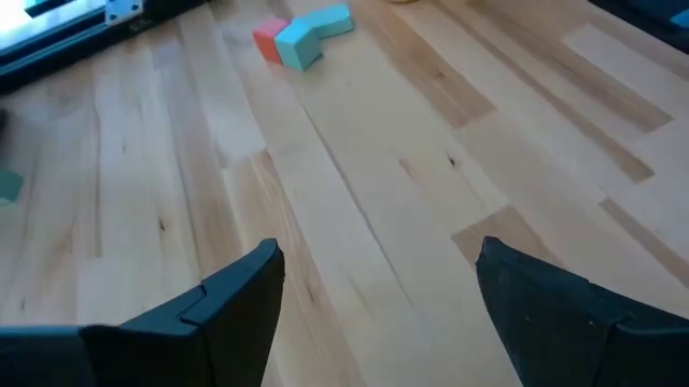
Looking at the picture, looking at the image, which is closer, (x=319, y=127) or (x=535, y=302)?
(x=535, y=302)

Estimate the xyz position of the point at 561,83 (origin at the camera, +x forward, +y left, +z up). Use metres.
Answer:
(0.273, -0.169, 0.090)

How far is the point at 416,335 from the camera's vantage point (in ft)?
0.654

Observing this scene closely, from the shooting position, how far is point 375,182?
0.261 meters

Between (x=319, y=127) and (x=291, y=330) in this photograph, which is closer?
(x=291, y=330)

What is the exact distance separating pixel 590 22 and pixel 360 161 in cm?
24.1

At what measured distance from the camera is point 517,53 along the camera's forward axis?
300mm

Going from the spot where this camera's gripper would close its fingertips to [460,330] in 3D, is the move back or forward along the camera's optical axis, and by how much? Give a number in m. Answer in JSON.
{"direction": "forward", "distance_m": 0.086}

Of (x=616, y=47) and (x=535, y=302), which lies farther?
(x=616, y=47)

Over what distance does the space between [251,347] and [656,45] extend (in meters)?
0.365

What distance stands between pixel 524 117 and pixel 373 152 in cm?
11.8

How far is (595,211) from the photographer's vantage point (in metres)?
0.216

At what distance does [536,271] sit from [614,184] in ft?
0.632

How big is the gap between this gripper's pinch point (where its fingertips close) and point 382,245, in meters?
0.125

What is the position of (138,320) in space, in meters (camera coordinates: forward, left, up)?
(0.060, 0.037, -0.022)

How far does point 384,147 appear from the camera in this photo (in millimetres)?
276

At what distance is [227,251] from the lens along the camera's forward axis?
25.6 centimetres

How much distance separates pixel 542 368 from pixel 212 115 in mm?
339

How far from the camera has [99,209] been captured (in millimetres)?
306

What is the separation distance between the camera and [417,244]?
0.749 ft

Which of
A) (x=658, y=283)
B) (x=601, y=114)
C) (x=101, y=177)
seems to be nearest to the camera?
(x=658, y=283)

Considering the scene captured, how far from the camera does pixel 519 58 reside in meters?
0.296

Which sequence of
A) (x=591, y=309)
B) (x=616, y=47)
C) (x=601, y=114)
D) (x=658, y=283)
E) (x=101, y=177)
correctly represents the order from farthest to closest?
(x=101, y=177) > (x=616, y=47) > (x=601, y=114) > (x=658, y=283) > (x=591, y=309)

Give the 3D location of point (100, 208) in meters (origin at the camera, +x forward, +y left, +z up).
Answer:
(0.307, 0.219, -0.010)

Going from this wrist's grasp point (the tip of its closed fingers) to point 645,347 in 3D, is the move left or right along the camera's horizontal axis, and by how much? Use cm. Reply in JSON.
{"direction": "right", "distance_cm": 3.5}

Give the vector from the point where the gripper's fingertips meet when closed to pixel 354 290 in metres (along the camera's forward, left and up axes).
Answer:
(0.111, 0.006, -0.040)
